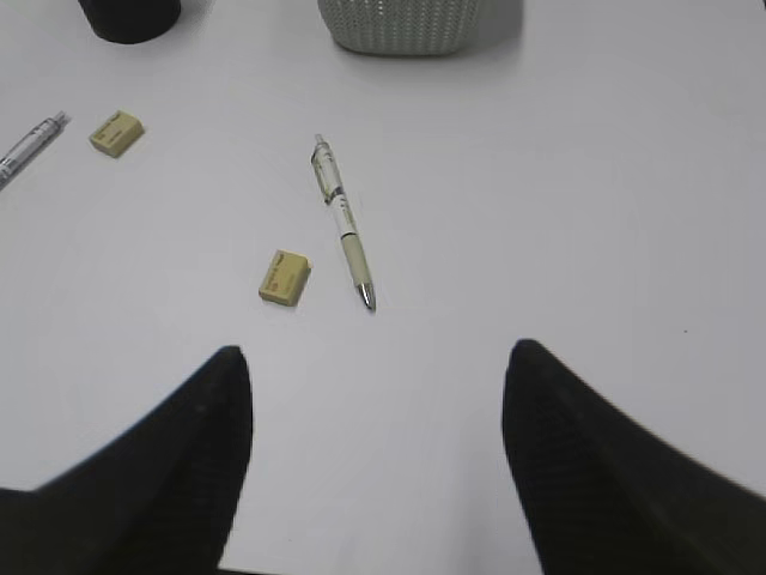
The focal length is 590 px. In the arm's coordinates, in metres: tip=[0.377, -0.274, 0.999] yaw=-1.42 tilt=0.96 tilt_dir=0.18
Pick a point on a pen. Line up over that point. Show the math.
Pen: pixel (344, 223)
Where the gripper would land: (389, 526)
Error right in the image ≈ -0.026 m
Error up in the image ≈ 0.186 m
Image right, in the arm's axes = (cos(yaw), sin(yaw)) = (cos(-1.42), sin(-1.42)) = (0.150, -0.989)
Image up, in the arm's axes = (-sin(yaw), cos(yaw)) = (0.989, 0.150)
Move = error right * image right + error up * image up = -0.026 * (0.150, -0.989) + 0.186 * (0.989, 0.150) = (0.180, 0.054) m
New position = tip + move = (0.377, -0.274) + (0.180, 0.054) = (0.557, -0.220) m
Distance to move = sqrt(0.180^2 + 0.054^2) = 0.188 m
Lined up before the move (within 0.02 m)? 0.188 >= 0.02, so no
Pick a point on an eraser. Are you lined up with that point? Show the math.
Eraser: pixel (285, 276)
Where the gripper would land: (389, 526)
Error right in the image ≈ -0.063 m
Error up in the image ≈ 0.144 m
Image right, in the arm's axes = (cos(yaw), sin(yaw)) = (cos(-1.42), sin(-1.42)) = (0.150, -0.989)
Image up, in the arm's axes = (-sin(yaw), cos(yaw)) = (0.989, 0.150)
Move = error right * image right + error up * image up = -0.063 * (0.150, -0.989) + 0.144 * (0.989, 0.150) = (0.133, 0.084) m
New position = tip + move = (0.377, -0.274) + (0.133, 0.084) = (0.510, -0.190) m
Distance to move = sqrt(0.133^2 + 0.084^2) = 0.157 m
Lined up (within 0.02 m)? 0.157 >= 0.02, so no
